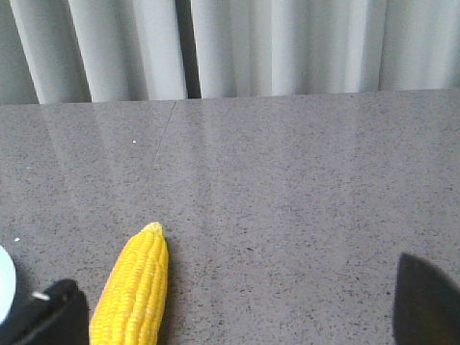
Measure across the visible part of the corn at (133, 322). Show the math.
Physical span: about 4.5 cm
Edges: (94, 314), (158, 327)
Span in pixels = sqrt((158 - 94)^2 + (327 - 314)^2) = 65 px
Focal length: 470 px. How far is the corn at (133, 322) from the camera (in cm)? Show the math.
Distance from the camera = focal length * physical span / span in pixels = 470 * 4.5 / 65 = 32.5 cm
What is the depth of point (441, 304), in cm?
9.4
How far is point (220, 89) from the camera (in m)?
0.76
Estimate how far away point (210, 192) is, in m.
0.53
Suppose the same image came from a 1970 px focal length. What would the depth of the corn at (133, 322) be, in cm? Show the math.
Distance from the camera = focal length * physical span / span in pixels = 1970 * 4.5 / 65 = 136.4 cm
